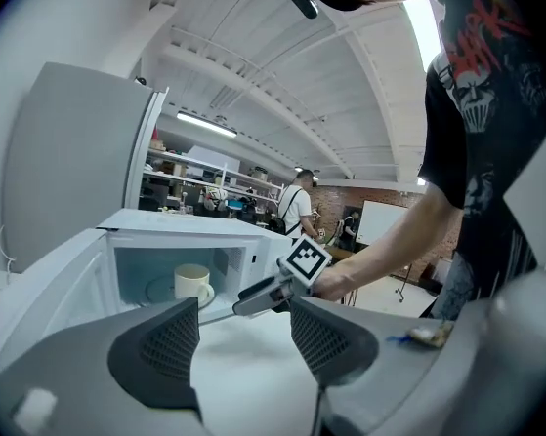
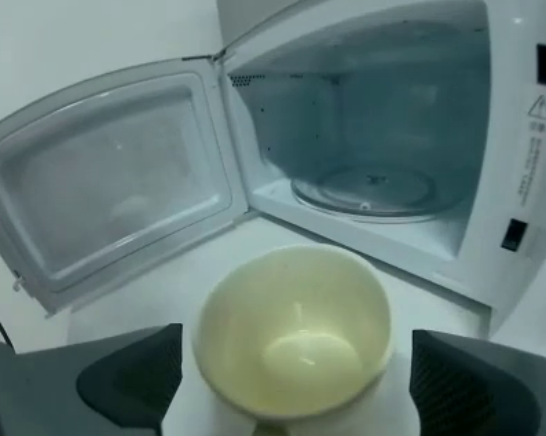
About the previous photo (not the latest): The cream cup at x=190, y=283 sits one foot from the camera.
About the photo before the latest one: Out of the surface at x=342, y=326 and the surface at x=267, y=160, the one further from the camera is the surface at x=267, y=160.
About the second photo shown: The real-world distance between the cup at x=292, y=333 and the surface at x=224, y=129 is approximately one foot.
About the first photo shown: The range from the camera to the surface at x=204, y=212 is six feet.
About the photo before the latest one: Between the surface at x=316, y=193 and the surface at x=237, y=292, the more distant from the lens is the surface at x=316, y=193.
